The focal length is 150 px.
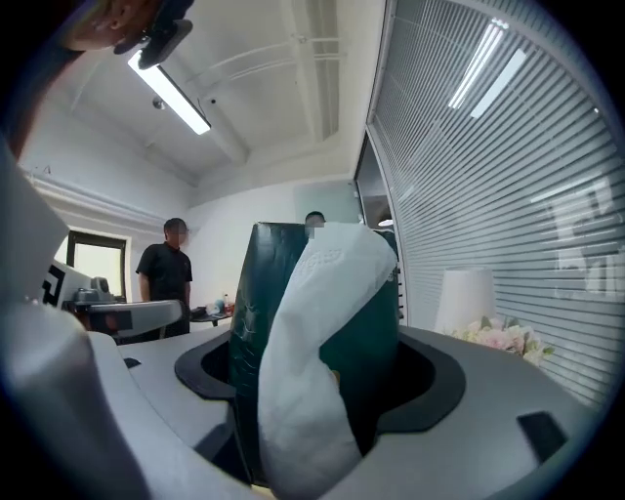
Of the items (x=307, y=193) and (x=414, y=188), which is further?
(x=307, y=193)

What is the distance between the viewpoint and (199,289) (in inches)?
83.03

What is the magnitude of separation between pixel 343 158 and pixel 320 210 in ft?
3.542

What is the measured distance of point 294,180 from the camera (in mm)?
2193

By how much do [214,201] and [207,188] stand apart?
47.0cm

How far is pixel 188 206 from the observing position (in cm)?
233.0

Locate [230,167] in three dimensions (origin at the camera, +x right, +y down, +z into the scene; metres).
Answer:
(-1.547, -1.521, 2.349)

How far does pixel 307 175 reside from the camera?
2196 millimetres

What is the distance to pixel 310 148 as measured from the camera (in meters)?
2.252

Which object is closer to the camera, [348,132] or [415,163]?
[415,163]

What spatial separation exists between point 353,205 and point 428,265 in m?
1.422

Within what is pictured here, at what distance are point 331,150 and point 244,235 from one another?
198.1 cm

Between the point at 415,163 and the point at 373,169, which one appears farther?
the point at 373,169

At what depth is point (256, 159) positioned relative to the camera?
2.313 meters

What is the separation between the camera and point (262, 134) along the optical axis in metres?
2.037

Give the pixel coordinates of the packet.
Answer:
[318,341]

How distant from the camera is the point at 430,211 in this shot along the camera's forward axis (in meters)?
0.589

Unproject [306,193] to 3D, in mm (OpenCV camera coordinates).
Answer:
(-104, -763, 1979)
